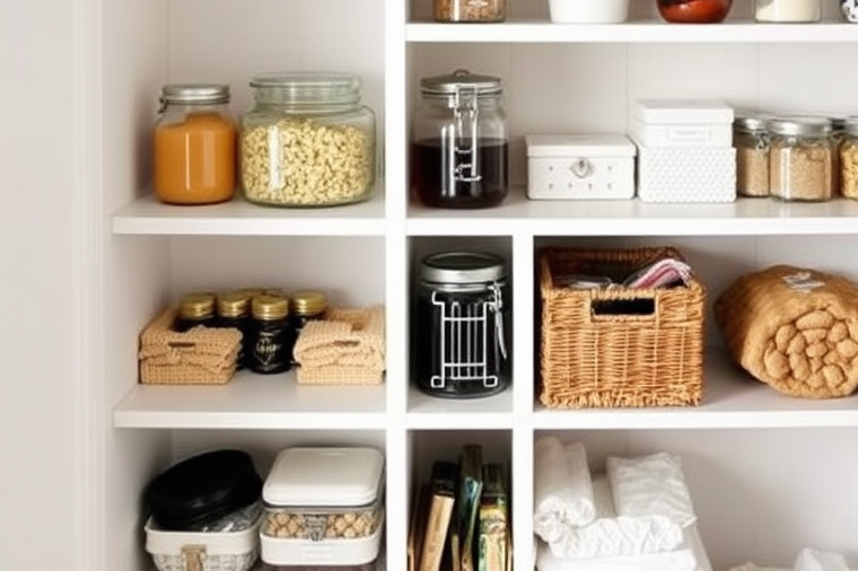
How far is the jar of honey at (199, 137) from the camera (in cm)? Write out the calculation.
Endpoints: (194, 84), (194, 206)
True span ≈ 20.7 cm
Span in pixels = 206 − 84 = 122 px
Focal length ≈ 1540 px
Depth = focal length × true span ÷ span in pixels = 1540 × 20.7 ÷ 122 = 261.3 cm
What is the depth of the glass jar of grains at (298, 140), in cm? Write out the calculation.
Endpoints: (238, 140), (376, 140)
True span ≈ 23.2 cm
Span in pixels = 376 − 238 = 138 px
Depth = focal length × true span ÷ span in pixels = 1540 × 23.2 ÷ 138 = 258.9 cm
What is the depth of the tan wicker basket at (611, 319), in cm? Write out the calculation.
Endpoints: (536, 328), (706, 328)
True span ≈ 28.2 cm
Span in pixels = 706 − 536 = 170 px
Depth = focal length × true span ÷ span in pixels = 1540 × 28.2 ÷ 170 = 255.5 cm
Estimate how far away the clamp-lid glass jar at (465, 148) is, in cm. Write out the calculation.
Endpoints: (460, 71), (460, 209)
True span ≈ 23.3 cm
Span in pixels = 209 − 71 = 138 px
Depth = focal length × true span ÷ span in pixels = 1540 × 23.3 ÷ 138 = 260.0 cm
